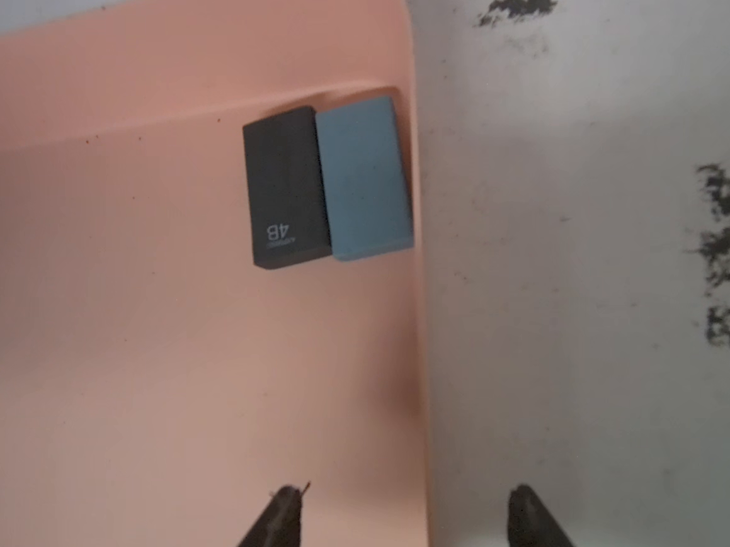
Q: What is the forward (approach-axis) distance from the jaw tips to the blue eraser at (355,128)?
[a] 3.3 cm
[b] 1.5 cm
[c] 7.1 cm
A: c
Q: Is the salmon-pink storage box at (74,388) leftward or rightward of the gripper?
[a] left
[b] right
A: a
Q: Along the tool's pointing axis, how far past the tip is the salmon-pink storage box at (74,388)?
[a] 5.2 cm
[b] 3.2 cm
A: a
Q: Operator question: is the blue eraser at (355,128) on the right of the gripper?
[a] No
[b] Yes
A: a
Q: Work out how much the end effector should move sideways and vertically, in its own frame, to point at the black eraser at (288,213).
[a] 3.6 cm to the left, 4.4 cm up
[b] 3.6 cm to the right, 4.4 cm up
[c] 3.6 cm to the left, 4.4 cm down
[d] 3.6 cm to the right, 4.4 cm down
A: a
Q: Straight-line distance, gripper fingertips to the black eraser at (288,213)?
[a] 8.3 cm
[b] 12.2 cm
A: a
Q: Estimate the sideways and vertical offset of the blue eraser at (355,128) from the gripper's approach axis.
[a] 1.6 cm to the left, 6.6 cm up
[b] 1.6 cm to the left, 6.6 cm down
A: a
